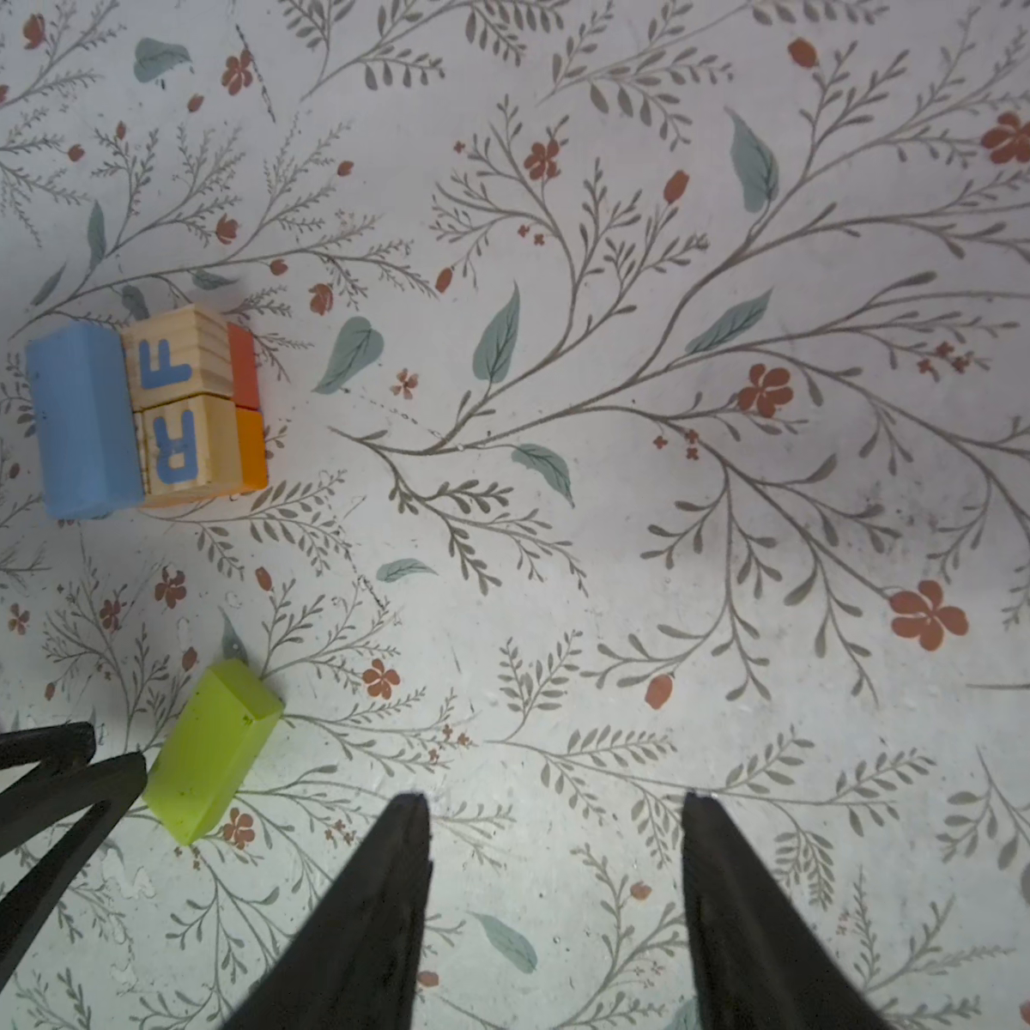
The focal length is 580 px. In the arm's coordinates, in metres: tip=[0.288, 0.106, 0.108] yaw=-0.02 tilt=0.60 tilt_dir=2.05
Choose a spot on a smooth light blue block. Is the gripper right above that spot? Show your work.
Smooth light blue block: pixel (76, 362)
Going straight down, the gripper lands at: (641, 685)
Error right in the picture ≈ -0.183 m
Error up in the picture ≈ 0.101 m
Picture right, in the arm's axes = (cos(yaw), sin(yaw)) = (cos(-0.02), sin(-0.02)) = (1.000, -0.020)
Picture up, in the arm's axes = (-sin(yaw), cos(yaw)) = (0.020, 1.000)
Move = error right * picture right + error up * picture up = -0.183 * (1.000, -0.020) + 0.101 * (0.020, 1.000) = (-0.181, 0.105) m
Goal = tip + move = (0.288, 0.106) + (-0.181, 0.105) = (0.107, 0.211) m
Distance to move = sqrt((-0.181)^2 + 0.105^2) = 0.209 m
Lined up (within 0.02 m)? 0.209 >= 0.02, so no
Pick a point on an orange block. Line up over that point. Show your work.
Orange block: pixel (243, 345)
Going straight down, the gripper lands at: (641, 685)
Error right in the picture ≈ -0.151 m
Error up in the picture ≈ 0.115 m
Picture right, in the arm's axes = (cos(yaw), sin(yaw)) = (cos(-0.02), sin(-0.02)) = (1.000, -0.020)
Picture up, in the arm's axes = (-sin(yaw), cos(yaw)) = (0.020, 1.000)
Move = error right * picture right + error up * picture up = -0.151 * (1.000, -0.020) + 0.115 * (0.020, 1.000) = (-0.149, 0.118) m
Goal = tip + move = (0.288, 0.106) + (-0.149, 0.118) = (0.139, 0.224) m
Distance to move = sqrt((-0.149)^2 + 0.118^2) = 0.190 m
Lined up before the move (within 0.02 m)? 0.190 >= 0.02, so no
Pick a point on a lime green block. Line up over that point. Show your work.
Lime green block: pixel (231, 713)
Going straight down, the gripper lands at: (641, 685)
Error right in the picture ≈ -0.150 m
Error up in the picture ≈ -0.016 m
Picture right, in the arm's axes = (cos(yaw), sin(yaw)) = (cos(-0.02), sin(-0.02)) = (1.000, -0.020)
Picture up, in the arm's axes = (-sin(yaw), cos(yaw)) = (0.020, 1.000)
Move = error right * picture right + error up * picture up = -0.150 * (1.000, -0.020) + (-0.016) * (0.020, 1.000) = (-0.150, -0.013) m
Goal = tip + move = (0.288, 0.106) + (-0.150, -0.013) = (0.138, 0.093) m
Distance to move = sqrt((-0.150)^2 + (-0.013)^2) = 0.151 m
Lined up before the move (within 0.02 m)? 0.151 >= 0.02, so no
